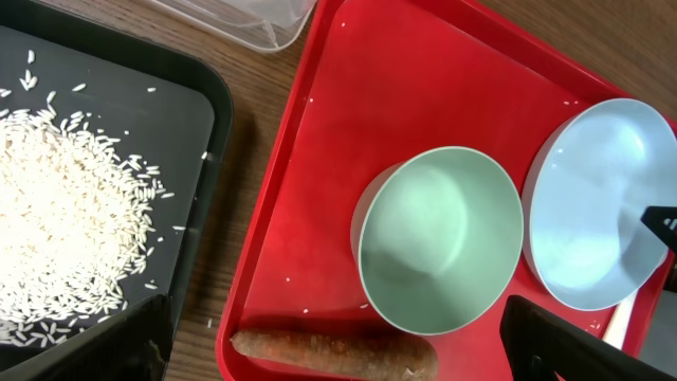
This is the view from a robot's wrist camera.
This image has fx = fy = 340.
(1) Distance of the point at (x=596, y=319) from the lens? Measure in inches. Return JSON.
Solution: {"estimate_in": 13.3}
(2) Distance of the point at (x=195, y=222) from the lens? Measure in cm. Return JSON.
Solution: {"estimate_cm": 20.2}
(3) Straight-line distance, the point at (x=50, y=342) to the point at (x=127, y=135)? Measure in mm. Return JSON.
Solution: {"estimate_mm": 125}
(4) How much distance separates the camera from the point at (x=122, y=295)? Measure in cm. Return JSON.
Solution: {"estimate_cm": 20.1}
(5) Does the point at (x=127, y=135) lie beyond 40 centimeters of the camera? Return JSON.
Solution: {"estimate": false}
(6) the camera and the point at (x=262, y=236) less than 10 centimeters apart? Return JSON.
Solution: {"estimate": false}
